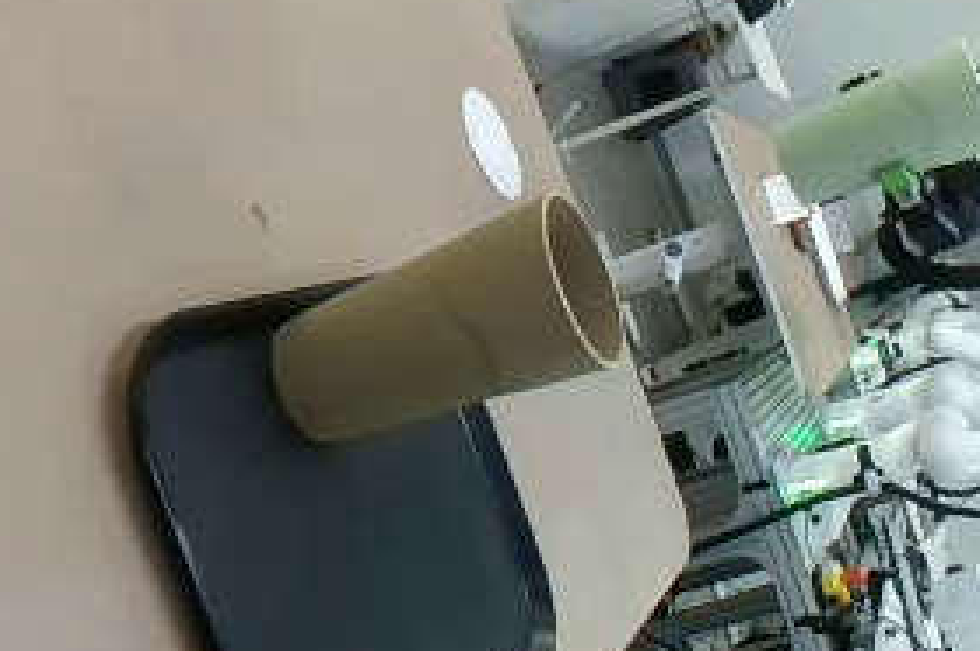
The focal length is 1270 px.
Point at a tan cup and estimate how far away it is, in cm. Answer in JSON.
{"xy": [509, 309], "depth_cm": 54.9}
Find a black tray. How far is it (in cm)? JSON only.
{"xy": [369, 589], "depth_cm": 63.9}
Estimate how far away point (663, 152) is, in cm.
387.4
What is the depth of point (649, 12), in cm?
416.7
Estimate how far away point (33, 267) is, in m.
0.472
